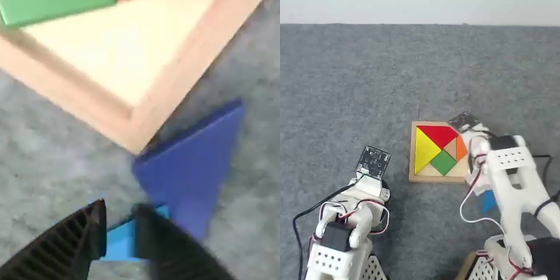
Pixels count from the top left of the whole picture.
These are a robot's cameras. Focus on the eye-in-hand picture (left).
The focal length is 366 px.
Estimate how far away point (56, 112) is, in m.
0.13
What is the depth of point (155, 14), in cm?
11.6
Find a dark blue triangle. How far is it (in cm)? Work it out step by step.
Position in the image: (191, 167)
Opposite edges: (155, 147), (227, 172)
Size in the image = √((227 - 155)² + (172 - 147)²) = 76 px
Actual size ≈ 2.7 cm
Distance = focal length × actual size / size in the image = 366 × 2.7 / 76 = 13.0 cm
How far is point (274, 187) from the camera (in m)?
0.14
